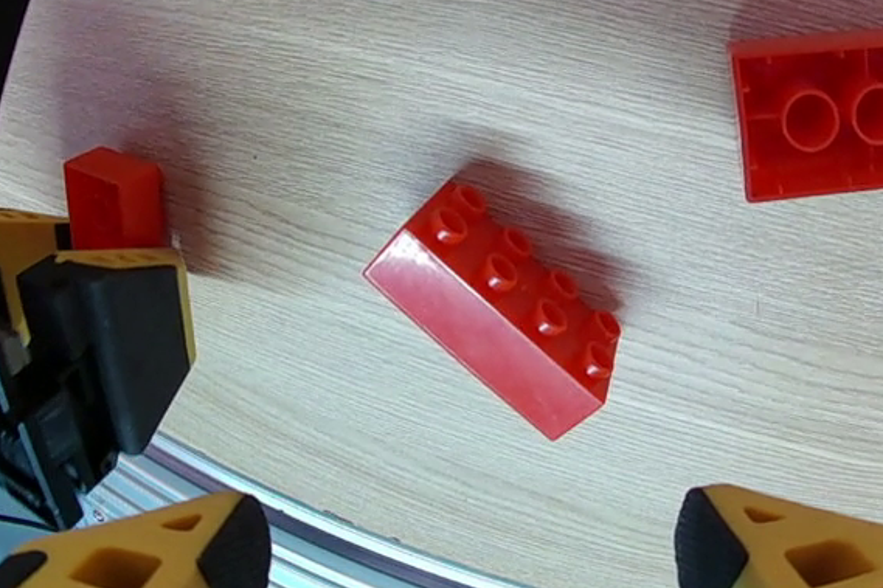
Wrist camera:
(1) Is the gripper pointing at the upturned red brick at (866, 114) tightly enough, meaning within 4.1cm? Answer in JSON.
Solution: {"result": false}
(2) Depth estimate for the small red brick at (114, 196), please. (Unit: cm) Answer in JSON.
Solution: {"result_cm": 18.8}
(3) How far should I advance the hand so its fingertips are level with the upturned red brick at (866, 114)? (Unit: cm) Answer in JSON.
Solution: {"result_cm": 5.3}
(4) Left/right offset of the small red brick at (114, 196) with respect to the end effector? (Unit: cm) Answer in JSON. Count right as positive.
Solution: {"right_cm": -11.4}
